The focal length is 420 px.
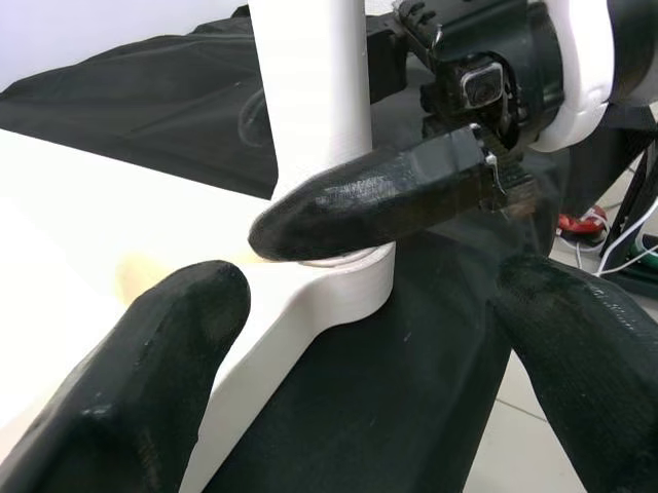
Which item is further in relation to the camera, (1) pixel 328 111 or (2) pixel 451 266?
(2) pixel 451 266

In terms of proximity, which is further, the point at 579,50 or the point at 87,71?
the point at 87,71

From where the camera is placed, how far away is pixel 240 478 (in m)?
0.147

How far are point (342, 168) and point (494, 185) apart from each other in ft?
0.131

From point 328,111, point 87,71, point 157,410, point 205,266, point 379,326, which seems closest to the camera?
point 157,410

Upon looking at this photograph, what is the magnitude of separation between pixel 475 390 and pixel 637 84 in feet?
0.390

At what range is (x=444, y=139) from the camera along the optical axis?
10.6 cm

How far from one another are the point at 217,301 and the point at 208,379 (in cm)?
1.5

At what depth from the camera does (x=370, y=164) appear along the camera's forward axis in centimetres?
10.9

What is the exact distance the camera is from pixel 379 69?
155 mm

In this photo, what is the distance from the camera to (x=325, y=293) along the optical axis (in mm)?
176

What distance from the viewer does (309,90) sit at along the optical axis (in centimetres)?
13.2

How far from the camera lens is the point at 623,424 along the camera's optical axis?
0.061m

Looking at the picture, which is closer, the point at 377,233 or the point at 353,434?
the point at 377,233

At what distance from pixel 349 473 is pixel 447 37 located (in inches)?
5.56

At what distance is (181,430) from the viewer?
0.220 ft

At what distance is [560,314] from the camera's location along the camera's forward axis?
0.075m

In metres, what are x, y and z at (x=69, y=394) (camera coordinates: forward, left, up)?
(0.058, 0.036, -0.021)

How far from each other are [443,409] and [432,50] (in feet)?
0.416

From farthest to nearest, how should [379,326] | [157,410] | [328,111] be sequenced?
[379,326] > [328,111] > [157,410]

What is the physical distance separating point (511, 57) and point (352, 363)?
0.128 metres

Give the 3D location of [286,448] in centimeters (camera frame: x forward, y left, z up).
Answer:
(15.5, 1.6, -7.6)

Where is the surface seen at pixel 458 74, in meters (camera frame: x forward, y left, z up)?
(0.114, -0.035, 0.046)
